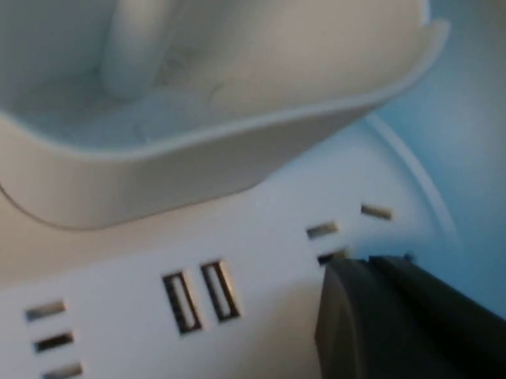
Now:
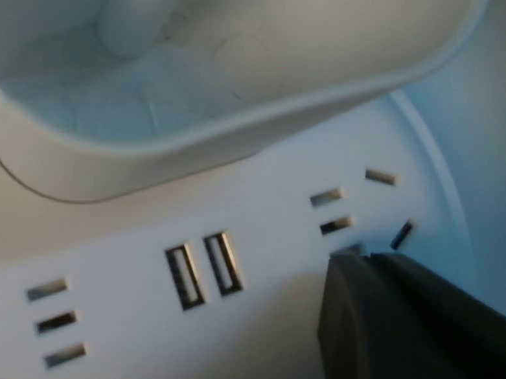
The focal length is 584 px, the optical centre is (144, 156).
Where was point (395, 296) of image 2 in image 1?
on the gripper
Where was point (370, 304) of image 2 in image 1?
on the gripper
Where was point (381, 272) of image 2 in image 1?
on the gripper
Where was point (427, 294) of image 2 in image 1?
on the gripper
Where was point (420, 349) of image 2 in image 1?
on the gripper
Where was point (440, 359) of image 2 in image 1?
on the gripper
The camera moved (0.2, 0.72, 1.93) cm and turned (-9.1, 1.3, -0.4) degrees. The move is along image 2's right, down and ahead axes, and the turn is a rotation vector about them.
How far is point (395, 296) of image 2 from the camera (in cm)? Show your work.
Match in image 1: it moves with the camera, so can't triangulate
Depth by eye ≈ 10.2 cm
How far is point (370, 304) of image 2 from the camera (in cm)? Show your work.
Match in image 1: it moves with the camera, so can't triangulate
Depth by eye ≈ 9.9 cm
